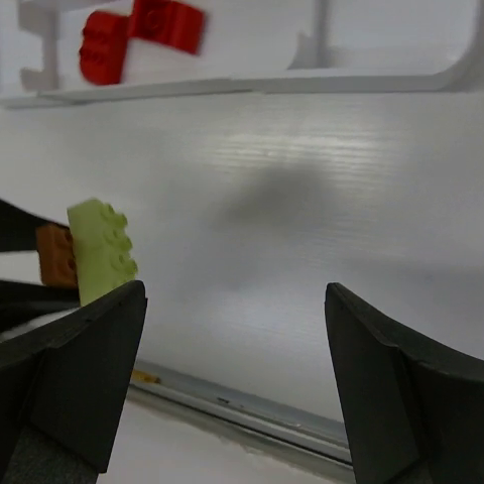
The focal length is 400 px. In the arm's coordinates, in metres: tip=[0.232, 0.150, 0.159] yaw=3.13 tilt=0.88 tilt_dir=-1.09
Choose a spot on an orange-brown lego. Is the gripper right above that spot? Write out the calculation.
Orange-brown lego: at (54, 252)
Spot straight below the gripper: (345, 244)
Gap right in the image ≈ -0.112 m
Gap up in the image ≈ 0.005 m (as if seen from straight overhead; perspective puts the point's pixel below the landing spot)
Image right, in the arm's axes = (cos(yaw), sin(yaw)) = (cos(3.13), sin(3.13)) = (-1.000, 0.012)
Image up, in the arm's axes = (-sin(yaw), cos(yaw)) = (-0.012, -1.000)
Move = gap right × image right + gap up × image up = -0.112 × (-1.000, 0.012) + 0.005 × (-0.012, -1.000) = (0.112, -0.006) m
Target = tip + move = (0.232, 0.150) + (0.112, -0.006) = (0.344, 0.144) m
Distance to move = √(0.112² + (-0.006)²) = 0.112 m
Lined up (within 0.02 m)? 0.112 ≥ 0.02, so no
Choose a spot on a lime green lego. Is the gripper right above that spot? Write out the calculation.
Lime green lego: at (102, 244)
Spot straight below the gripper: (345, 244)
Gap right in the image ≈ -0.100 m
Gap up in the image ≈ 0.008 m
Image right, in the arm's axes = (cos(yaw), sin(yaw)) = (cos(3.13), sin(3.13)) = (-1.000, 0.012)
Image up, in the arm's axes = (-sin(yaw), cos(yaw)) = (-0.012, -1.000)
Move = gap right × image right + gap up × image up = -0.100 × (-1.000, 0.012) + 0.008 × (-0.012, -1.000) = (0.100, -0.009) m
Target = tip + move = (0.232, 0.150) + (0.100, -0.009) = (0.332, 0.141) m
Distance to move = √(0.100² + (-0.009)²) = 0.100 m
Lined up (within 0.02 m)? 0.100 ≥ 0.02, so no
